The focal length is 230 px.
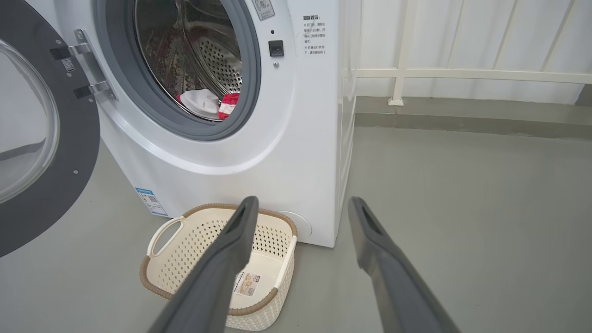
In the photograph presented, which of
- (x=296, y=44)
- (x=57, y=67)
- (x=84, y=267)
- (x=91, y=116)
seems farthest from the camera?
(x=84, y=267)

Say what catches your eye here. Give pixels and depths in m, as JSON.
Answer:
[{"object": "perforated basket", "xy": [176, 255], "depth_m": 0.502}, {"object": "white front-loading washing machine", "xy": [277, 185], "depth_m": 0.474}, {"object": "bare grey floor", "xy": [463, 208], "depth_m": 0.633}]

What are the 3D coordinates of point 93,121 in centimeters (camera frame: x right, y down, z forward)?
(-41.2, -9.3, 45.5)

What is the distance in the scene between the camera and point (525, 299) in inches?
16.74

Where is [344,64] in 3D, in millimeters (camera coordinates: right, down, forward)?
(74, -149, 330)

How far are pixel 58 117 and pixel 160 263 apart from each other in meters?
0.33

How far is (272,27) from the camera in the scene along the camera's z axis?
318 millimetres

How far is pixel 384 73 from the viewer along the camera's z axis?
40.17 inches

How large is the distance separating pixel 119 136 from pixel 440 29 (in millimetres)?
1238

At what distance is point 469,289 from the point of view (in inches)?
17.92

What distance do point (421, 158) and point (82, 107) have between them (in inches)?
38.93

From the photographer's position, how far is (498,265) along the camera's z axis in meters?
0.49

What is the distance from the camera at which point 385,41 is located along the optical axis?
100.6 centimetres

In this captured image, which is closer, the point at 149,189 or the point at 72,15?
the point at 72,15

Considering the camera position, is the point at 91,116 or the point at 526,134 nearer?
the point at 91,116

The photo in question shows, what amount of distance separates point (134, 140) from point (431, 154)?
958mm

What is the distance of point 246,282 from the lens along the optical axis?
52.0cm

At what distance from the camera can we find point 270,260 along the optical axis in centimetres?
55.9
